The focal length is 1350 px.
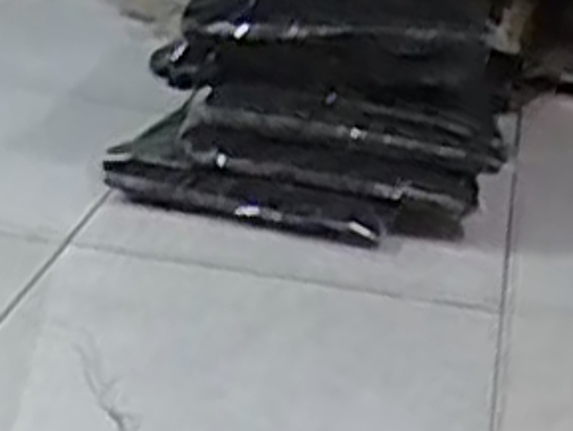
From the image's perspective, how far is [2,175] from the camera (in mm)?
1434

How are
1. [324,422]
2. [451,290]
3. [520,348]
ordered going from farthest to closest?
[451,290] > [520,348] > [324,422]

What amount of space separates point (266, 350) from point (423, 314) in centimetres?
15.2

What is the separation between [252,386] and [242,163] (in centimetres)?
34.1

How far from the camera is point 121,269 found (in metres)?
1.24

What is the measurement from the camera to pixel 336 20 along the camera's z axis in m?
1.30

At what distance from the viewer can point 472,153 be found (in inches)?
50.98

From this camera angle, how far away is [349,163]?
1306 mm

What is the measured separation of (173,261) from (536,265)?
1.094ft

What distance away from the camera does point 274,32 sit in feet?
4.27

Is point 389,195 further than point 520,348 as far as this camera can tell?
Yes

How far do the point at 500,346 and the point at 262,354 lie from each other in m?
0.20

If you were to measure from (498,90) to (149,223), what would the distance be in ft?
2.02

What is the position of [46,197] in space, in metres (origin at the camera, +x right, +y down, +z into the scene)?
(-0.243, -0.018, 1.366)

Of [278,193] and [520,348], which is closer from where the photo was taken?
[520,348]

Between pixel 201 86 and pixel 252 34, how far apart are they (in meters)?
0.07

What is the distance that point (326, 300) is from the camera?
1.20m

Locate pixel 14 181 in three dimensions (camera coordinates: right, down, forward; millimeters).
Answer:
(-287, -36, 1427)

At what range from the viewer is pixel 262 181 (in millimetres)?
1310

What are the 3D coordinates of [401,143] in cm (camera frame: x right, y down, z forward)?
(11.1, -6.9, 130.3)

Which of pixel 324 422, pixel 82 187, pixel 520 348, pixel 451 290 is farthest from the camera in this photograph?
pixel 82 187

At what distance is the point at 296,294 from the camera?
1.22 metres

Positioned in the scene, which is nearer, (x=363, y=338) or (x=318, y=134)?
(x=363, y=338)
